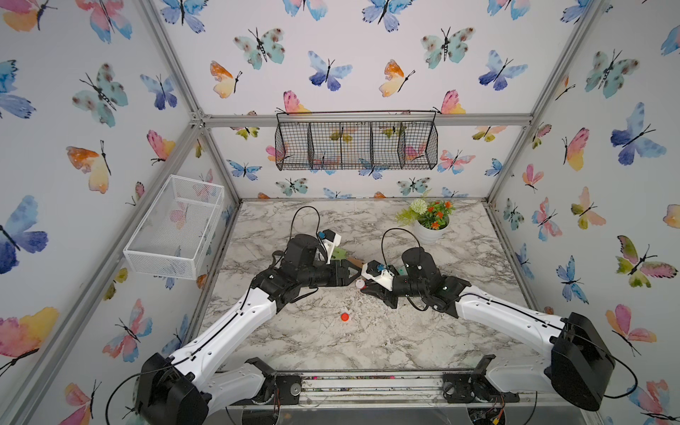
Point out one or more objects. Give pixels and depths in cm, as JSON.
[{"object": "potted flower plant", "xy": [429, 219], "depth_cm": 99.7}]
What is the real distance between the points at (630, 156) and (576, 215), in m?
0.21
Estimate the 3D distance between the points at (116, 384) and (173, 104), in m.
0.80
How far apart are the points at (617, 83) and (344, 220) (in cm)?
91.8
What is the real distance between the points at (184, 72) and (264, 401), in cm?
98.9
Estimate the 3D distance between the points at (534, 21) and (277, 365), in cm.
124.1
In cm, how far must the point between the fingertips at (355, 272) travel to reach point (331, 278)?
10.3
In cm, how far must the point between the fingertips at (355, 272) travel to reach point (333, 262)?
11.1
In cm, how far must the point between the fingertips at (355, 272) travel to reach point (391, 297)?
11.9
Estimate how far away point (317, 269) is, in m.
0.65
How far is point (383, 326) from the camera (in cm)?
87.5
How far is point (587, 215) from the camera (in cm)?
75.5
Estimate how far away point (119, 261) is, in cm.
59.1
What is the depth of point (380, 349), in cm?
82.6
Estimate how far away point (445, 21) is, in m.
0.75
